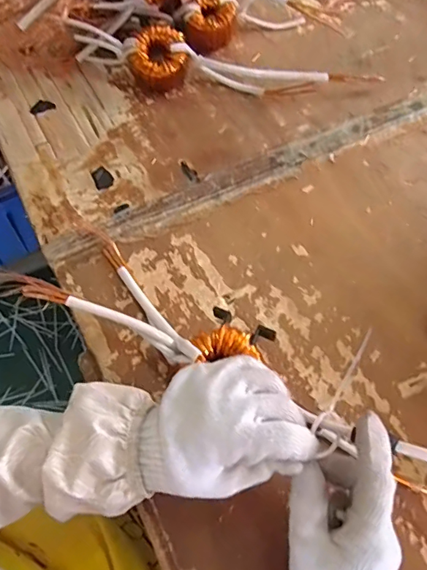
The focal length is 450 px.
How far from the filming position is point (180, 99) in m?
0.62

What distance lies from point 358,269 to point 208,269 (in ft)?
0.54

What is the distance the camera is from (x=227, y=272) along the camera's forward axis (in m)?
0.49

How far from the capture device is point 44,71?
639 millimetres

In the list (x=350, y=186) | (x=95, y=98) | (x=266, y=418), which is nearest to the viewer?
(x=266, y=418)

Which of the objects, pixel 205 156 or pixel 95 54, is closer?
pixel 205 156

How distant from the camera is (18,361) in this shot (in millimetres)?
1217

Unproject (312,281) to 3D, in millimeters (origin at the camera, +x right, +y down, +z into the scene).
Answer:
(107, -4, 490)

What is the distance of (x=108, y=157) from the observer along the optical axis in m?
0.56

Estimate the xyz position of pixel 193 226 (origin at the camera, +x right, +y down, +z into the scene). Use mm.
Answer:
(-22, -67, 520)

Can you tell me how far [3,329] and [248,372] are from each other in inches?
43.41

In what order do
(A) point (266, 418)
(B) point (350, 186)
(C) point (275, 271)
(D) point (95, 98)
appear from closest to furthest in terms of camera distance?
(A) point (266, 418) → (C) point (275, 271) → (B) point (350, 186) → (D) point (95, 98)

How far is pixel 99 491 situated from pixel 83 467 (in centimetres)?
2.2

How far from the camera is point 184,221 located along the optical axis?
52.2cm

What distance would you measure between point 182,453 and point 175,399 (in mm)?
40

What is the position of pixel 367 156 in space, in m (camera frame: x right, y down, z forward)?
(0.194, -0.162, 0.573)

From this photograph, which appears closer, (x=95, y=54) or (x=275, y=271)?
(x=275, y=271)

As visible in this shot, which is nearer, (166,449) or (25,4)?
(166,449)

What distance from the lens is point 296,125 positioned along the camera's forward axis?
596mm

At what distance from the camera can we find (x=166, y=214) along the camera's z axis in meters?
0.52

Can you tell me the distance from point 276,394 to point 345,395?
0.14 m

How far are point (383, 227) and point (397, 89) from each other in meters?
0.24

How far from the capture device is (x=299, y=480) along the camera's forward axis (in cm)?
32.5
